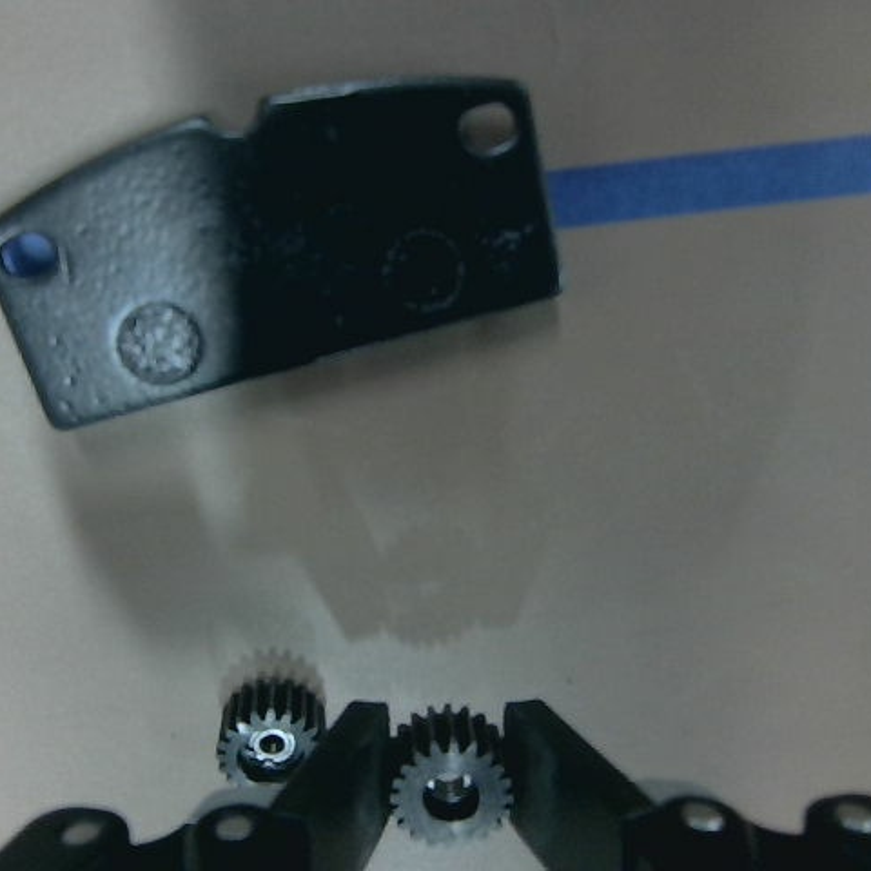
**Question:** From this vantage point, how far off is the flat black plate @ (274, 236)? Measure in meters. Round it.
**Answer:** 0.14 meters

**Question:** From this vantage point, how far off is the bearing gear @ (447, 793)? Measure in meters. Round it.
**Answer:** 0.14 meters

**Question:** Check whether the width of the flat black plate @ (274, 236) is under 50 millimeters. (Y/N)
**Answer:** Y

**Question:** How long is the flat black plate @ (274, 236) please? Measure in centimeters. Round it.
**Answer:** 9 centimeters

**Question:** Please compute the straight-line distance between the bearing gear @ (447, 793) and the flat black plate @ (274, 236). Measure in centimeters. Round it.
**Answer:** 10 centimeters

